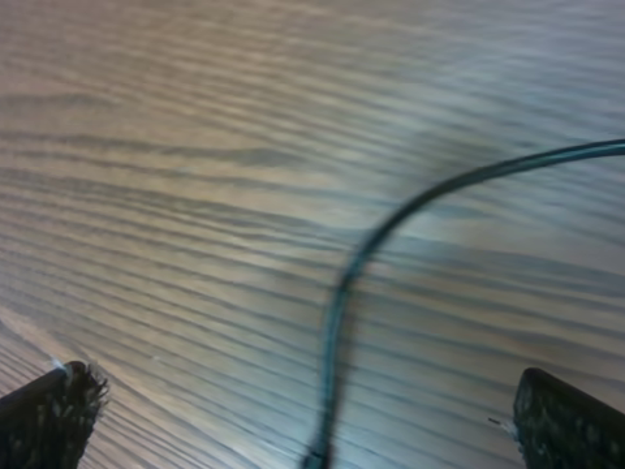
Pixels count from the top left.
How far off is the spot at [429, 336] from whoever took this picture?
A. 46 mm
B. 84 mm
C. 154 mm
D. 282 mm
C
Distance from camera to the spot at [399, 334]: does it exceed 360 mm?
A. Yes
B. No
B
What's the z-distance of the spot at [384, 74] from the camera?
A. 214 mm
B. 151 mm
B
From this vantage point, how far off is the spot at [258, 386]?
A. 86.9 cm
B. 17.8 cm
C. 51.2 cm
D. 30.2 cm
B
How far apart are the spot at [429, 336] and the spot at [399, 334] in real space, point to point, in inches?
0.4 in
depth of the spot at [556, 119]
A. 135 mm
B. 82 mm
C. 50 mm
A
